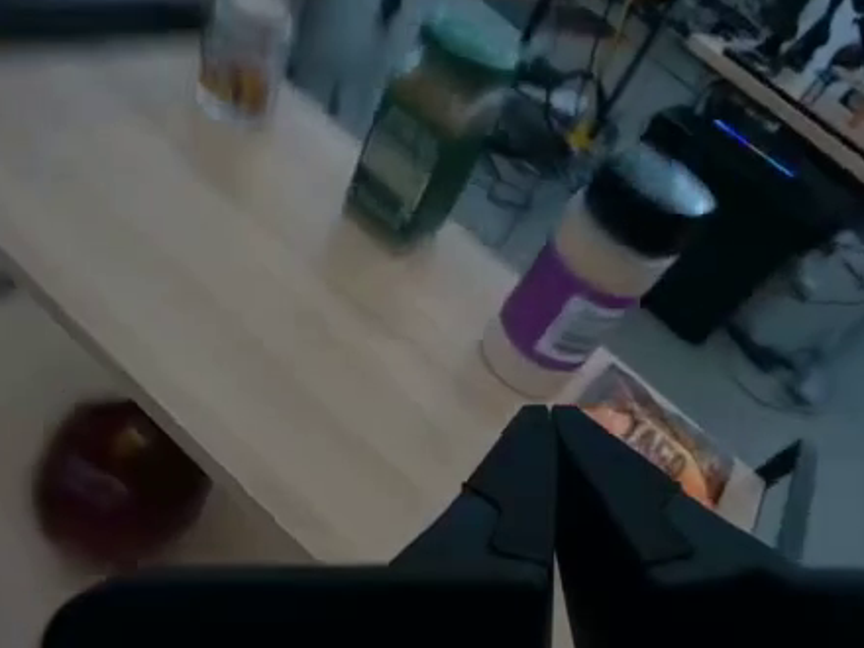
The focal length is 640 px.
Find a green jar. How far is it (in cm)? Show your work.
Pixel: (440, 101)
Endpoints: (385, 234), (474, 25)
Span in pixels = sqrt((474 - 385)**2 + (234 - 25)**2) = 227 px
Real span ~ 10.2 cm
Distance = focal length * real span / span in pixels = 640 * 10.2 / 227 = 28.8 cm
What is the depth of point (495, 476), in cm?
7.6
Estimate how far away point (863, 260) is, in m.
2.504
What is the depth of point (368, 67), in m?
2.609
